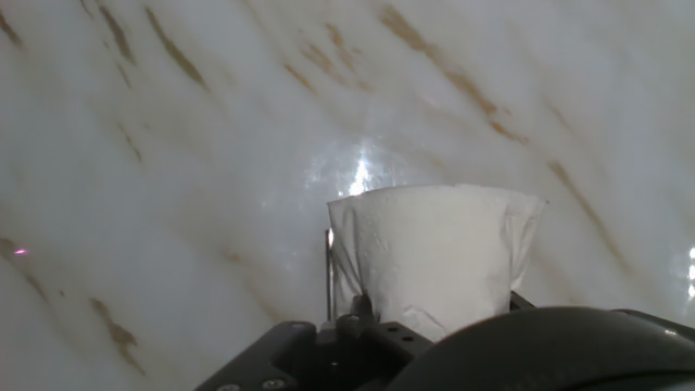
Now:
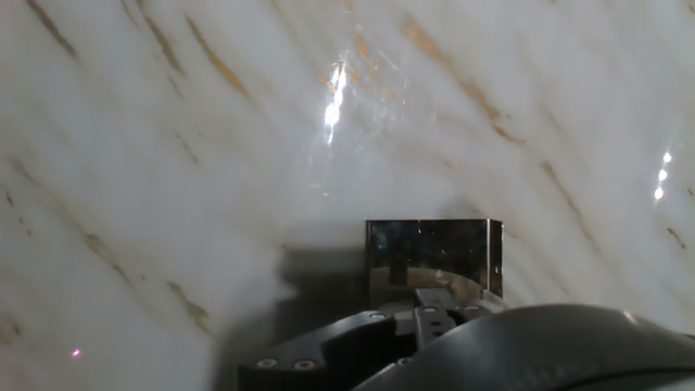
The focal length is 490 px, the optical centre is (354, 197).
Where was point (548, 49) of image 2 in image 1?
[546, 40]
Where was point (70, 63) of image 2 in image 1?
[15, 51]
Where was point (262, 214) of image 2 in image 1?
[213, 219]
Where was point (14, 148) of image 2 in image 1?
out of view
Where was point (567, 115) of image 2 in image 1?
[574, 111]
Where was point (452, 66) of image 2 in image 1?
[438, 57]
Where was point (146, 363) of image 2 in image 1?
out of view
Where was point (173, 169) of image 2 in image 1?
[112, 166]
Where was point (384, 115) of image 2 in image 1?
[361, 108]
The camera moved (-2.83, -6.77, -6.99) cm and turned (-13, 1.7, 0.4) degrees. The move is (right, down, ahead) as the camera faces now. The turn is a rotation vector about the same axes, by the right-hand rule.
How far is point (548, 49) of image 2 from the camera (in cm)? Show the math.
Match in image 1: (546, 40)
Lens distortion: small
With the camera's turn undone = (546, 40) rotated by (13, -1.7, -0.4) degrees = (547, -93)
Shift in y = -93 - 49 = -142 px
Pixels from centre = -93 - 197 = -290 px
Depth = (focal length * move down - pixels from centre * move ahead) / shift = (490 * (-6.77) - (-290) * (-6.99)) / (-142) = (-3317.3 - 2027.1) / (-142) = -5344.4 / (-142) = 37.6 cm
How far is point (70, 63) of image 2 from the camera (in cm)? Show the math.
Match in image 1: (15, 51)
Lens distortion: small
With the camera's turn undone = (15, 51) rotated by (13, -1.7, -0.4) degrees = (-45, -84)
Shift in y = -84 - 63 = -147 px
Pixels from centre = -84 - 197 = -281 px
Depth = (focal length * move down - pixels from centre * move ahead) / shift = (490 * (-6.77) - (-281) * (-6.99)) / (-147) = (-3317.3 - 1964.19) / (-147) = -5281.49 / (-147) = 35.9 cm
